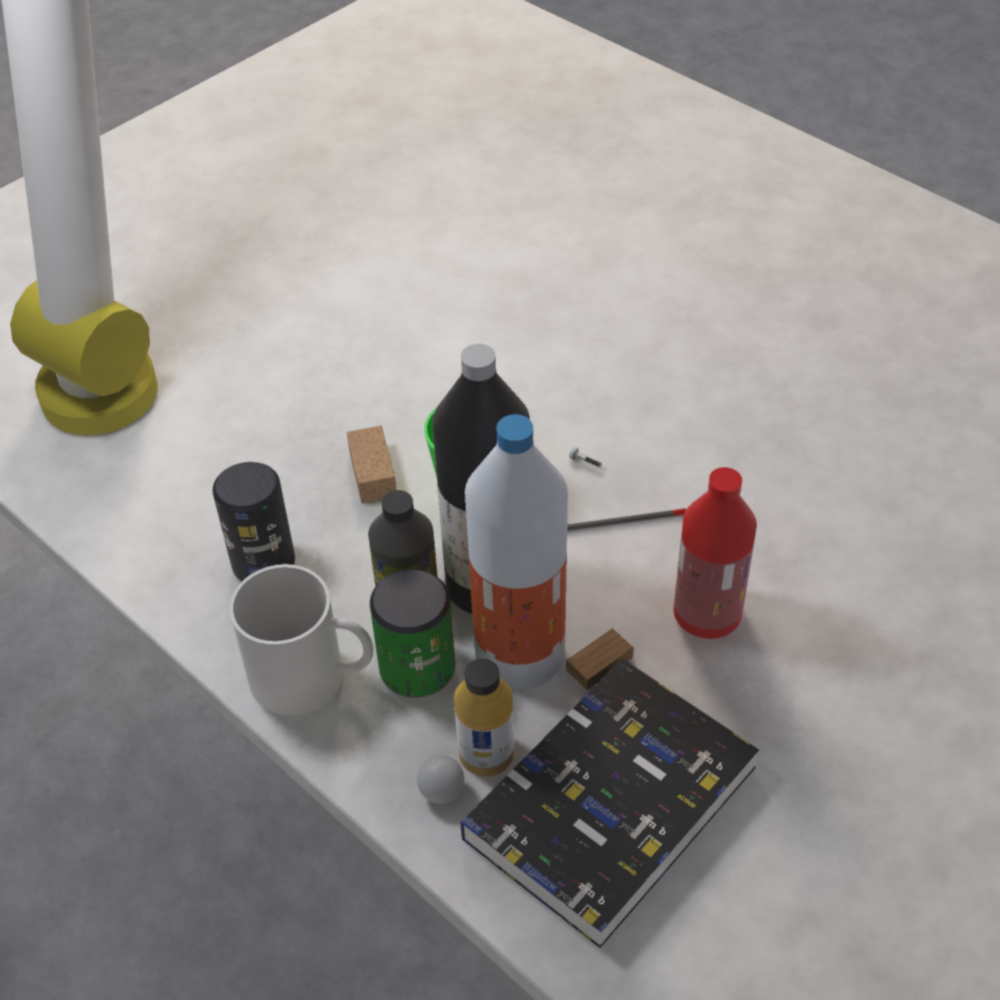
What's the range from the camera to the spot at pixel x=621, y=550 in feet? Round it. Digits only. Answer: 5
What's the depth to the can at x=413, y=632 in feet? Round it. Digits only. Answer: 4
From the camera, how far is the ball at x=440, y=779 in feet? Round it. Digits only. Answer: 4
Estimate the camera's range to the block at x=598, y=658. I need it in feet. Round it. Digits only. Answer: 5
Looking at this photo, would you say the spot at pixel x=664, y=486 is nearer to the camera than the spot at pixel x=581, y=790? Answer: nope
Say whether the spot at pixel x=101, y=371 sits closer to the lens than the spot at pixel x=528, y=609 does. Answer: nope
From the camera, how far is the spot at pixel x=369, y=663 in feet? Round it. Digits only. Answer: 4
